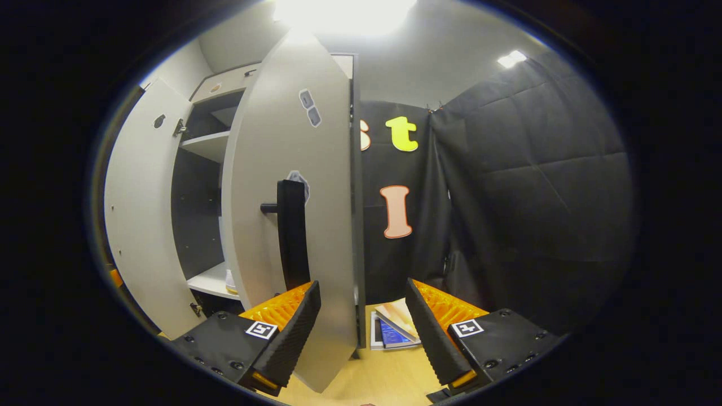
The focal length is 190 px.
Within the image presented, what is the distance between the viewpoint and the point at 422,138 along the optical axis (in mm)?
1083

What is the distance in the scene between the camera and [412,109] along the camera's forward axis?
1.095 meters

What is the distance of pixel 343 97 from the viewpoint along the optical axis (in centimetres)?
33.0

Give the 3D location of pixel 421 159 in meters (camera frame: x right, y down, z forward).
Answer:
(0.372, -0.345, 1.063)

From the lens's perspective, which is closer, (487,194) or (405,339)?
(405,339)

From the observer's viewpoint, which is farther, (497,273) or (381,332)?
(497,273)

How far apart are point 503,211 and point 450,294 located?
66.3 cm

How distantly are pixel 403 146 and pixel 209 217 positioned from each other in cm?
108.9

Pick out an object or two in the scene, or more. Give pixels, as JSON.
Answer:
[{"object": "wooden floor", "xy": [383, 372]}]

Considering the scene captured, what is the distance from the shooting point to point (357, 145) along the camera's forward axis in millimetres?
356

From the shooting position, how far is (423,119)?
1102 millimetres

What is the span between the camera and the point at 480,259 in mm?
758

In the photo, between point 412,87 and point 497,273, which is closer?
point 497,273

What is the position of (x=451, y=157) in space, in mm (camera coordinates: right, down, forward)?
(530, -335, 942)

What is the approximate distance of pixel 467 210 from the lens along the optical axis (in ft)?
2.812

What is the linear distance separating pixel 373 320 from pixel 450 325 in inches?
29.63

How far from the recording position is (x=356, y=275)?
351 mm

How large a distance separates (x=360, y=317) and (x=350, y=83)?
2.176 ft
